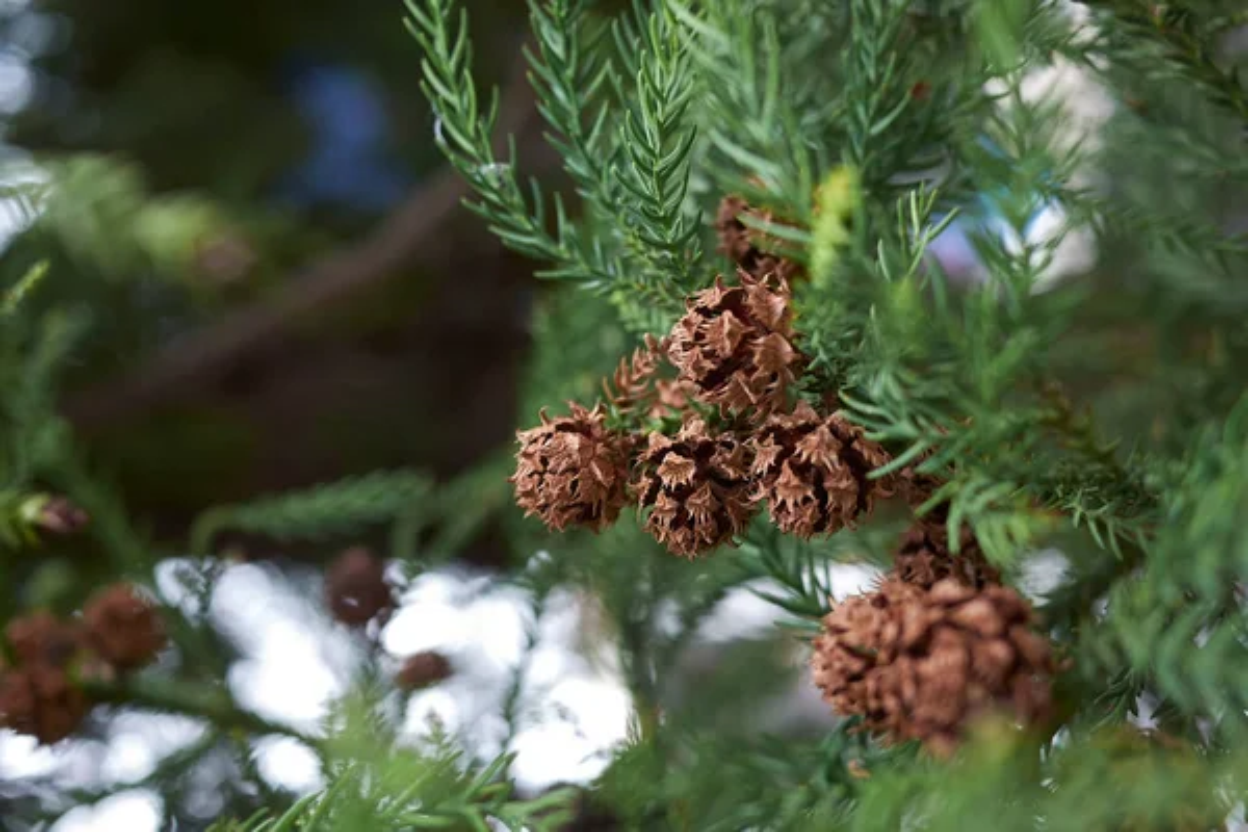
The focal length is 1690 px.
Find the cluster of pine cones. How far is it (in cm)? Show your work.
Location: (803, 489)
Opposite edges: (629, 360), (1032, 722)
Span in the image = √((1032 − 629)² + (722 − 360)²) = 542 px
Actual span ≈ 7.5 cm
Depth = focal length × actual span ÷ span in the image = 1690 × 7.5 ÷ 542 = 23.4 cm
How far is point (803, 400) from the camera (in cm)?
24.2
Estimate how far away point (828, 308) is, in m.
0.22
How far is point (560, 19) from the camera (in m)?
0.25
